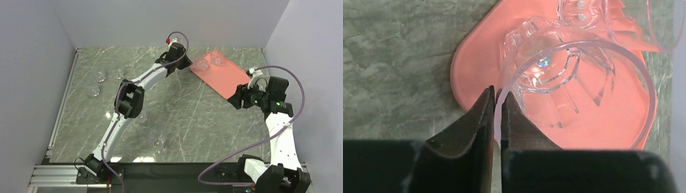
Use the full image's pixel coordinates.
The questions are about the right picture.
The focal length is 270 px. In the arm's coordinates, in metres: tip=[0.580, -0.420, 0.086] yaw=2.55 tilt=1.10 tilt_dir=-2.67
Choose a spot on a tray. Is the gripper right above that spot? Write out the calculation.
Tray: pixel (481, 52)
Spot straight below the gripper: (449, 89)
Gap right in the image ~ 0.022 m
Gap up in the image ~ 0.027 m
Image right, in the arm's axes = (cos(yaw), sin(yaw)) = (cos(2.55), sin(2.55)) = (-0.830, 0.558)
Image up, in the arm's axes = (-sin(yaw), cos(yaw)) = (-0.558, -0.830)
Move = gap right * image right + gap up * image up = 0.022 * (-0.830, 0.558) + 0.027 * (-0.558, -0.830) = (-0.033, -0.010) m
Target = tip + move = (0.580, -0.420) + (-0.033, -0.010) = (0.547, -0.430) m
Distance to move = sqrt((-0.033)**2 + (-0.010)**2) = 0.034 m
Lined up (within 0.02 m)? 0.034 >= 0.02, so no
